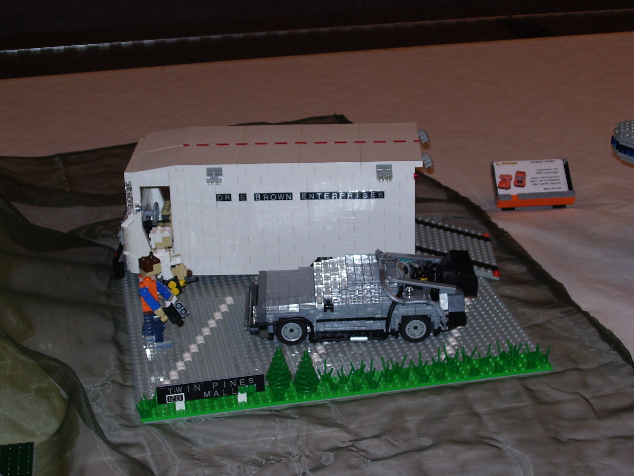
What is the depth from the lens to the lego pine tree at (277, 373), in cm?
117.3
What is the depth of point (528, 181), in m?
1.590
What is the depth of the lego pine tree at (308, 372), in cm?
117.1
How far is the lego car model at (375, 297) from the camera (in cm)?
129.7
